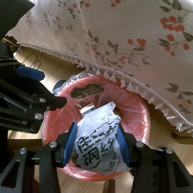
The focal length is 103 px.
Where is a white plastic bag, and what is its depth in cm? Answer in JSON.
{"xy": [96, 142], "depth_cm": 9.0}
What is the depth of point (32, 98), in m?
0.087
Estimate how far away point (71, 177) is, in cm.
45.8
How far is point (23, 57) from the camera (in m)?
0.860
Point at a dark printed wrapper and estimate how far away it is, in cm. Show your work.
Pixel: (86, 90)
Edges: (70, 95), (101, 86)
Size in the image = sqrt((101 - 70)^2 + (95 - 86)^2) = 32 px
Actual size ≈ 10.5 cm
Depth = focal length * actual size / size in the image = 103 * 10.5 / 32 = 33.8 cm
